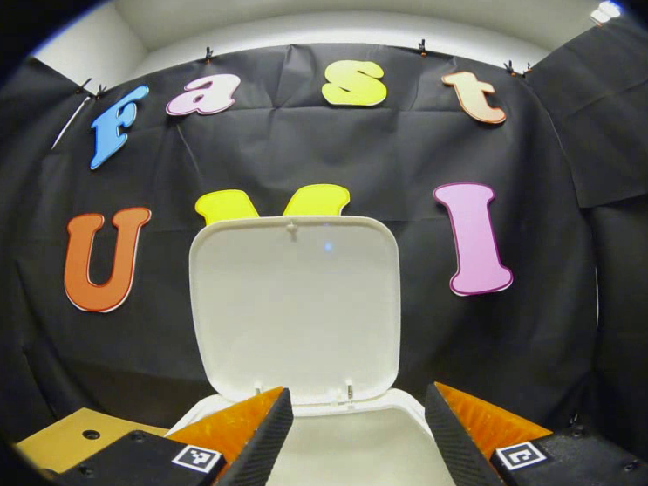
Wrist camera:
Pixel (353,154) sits 651 mm from the camera.
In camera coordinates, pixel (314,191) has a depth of 609 mm.
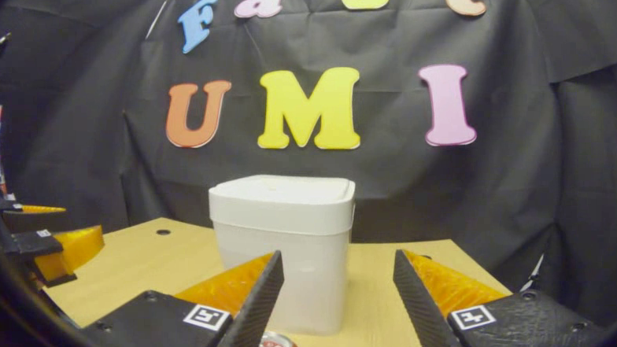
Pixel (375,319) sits 400 mm from the camera.
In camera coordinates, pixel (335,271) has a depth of 322 mm.
